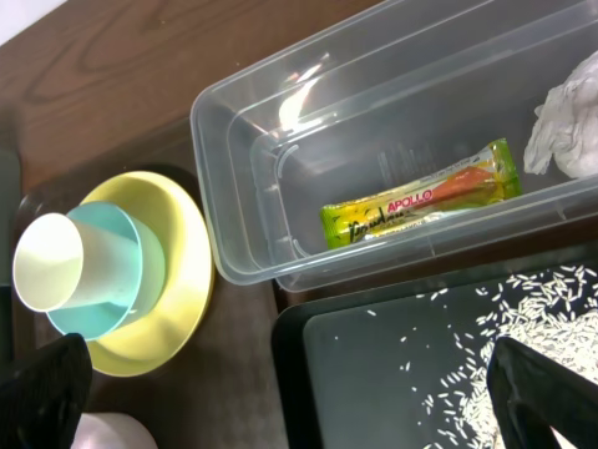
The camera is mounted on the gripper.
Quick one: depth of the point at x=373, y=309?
11.9 in.
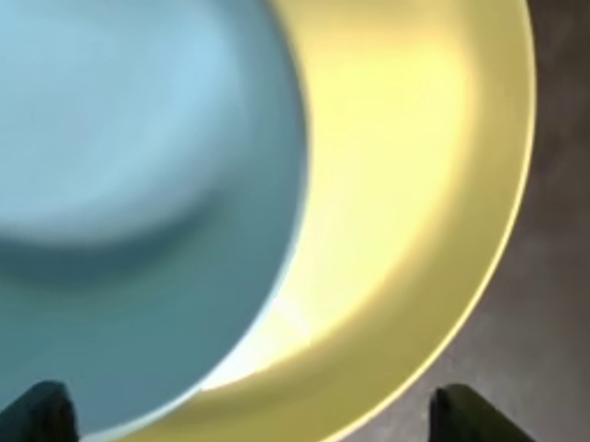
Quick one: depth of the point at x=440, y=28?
6.9 in.
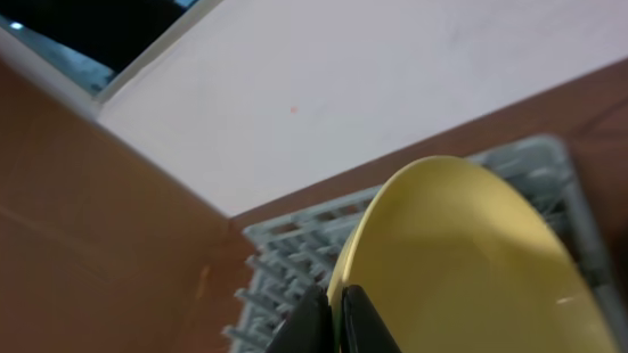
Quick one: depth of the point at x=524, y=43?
18.6 in.
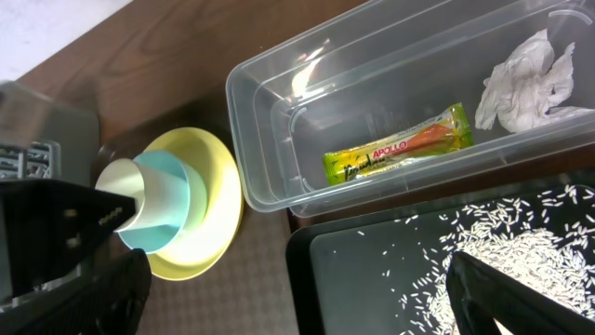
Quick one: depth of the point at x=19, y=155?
15.0 in.
